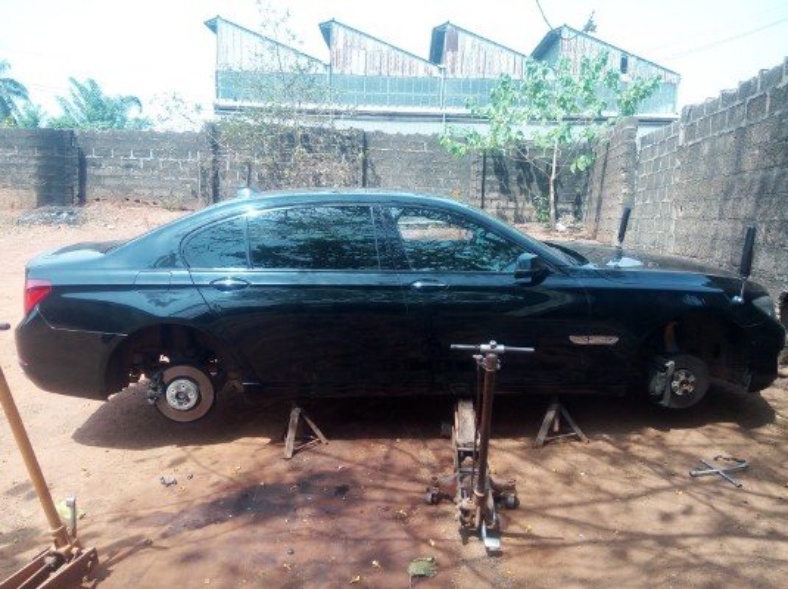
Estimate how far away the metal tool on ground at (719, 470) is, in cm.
320.6
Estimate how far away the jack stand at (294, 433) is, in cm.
353.1
